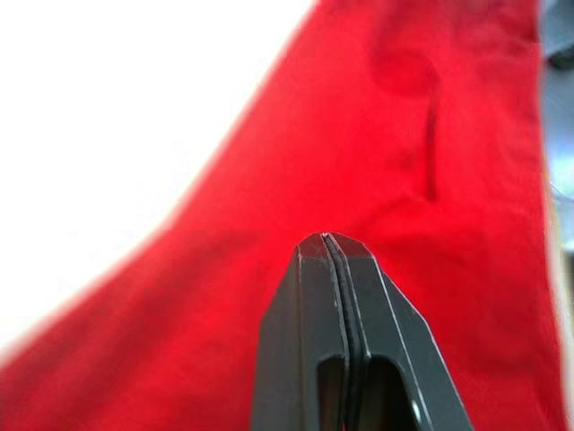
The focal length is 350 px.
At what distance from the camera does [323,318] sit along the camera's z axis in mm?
61

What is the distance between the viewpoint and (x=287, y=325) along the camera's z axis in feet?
0.205

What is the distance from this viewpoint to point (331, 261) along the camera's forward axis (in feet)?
0.241

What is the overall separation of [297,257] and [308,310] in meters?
0.016

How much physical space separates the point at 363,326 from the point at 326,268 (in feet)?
0.049

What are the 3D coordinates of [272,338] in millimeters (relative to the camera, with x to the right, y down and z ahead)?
(-3, 22, 62)

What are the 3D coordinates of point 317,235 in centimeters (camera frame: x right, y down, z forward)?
(0.8, 0.5, 8.9)

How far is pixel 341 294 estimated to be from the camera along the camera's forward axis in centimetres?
6.6

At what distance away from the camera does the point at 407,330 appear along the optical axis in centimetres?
6.1

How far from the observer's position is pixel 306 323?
0.060 metres

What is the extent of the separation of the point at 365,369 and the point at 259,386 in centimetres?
1.7

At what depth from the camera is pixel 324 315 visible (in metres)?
0.062

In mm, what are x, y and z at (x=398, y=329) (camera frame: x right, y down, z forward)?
(19, 20, 61)

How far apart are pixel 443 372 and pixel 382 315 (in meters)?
0.013

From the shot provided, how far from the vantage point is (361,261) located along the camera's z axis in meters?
0.073

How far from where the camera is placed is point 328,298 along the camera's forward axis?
0.065m
